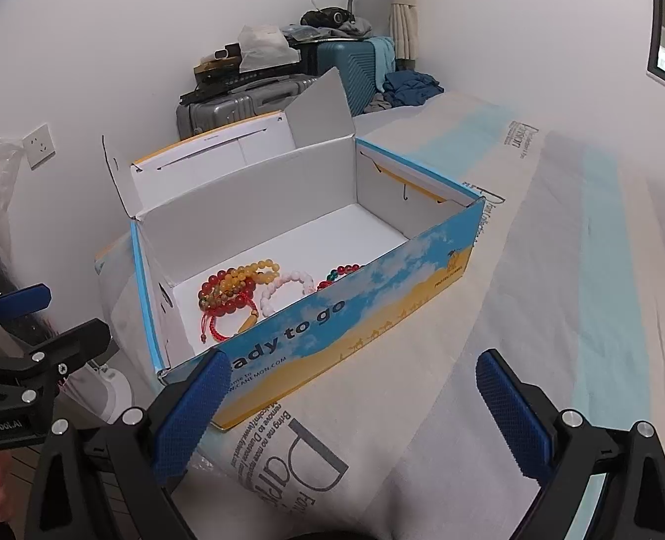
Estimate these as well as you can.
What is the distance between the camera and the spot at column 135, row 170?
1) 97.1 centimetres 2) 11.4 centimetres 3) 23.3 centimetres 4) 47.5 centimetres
4
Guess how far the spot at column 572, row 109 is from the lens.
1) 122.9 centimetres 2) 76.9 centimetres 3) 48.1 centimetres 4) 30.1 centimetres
2
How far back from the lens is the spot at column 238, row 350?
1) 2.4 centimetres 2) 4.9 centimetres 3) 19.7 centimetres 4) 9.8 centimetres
3
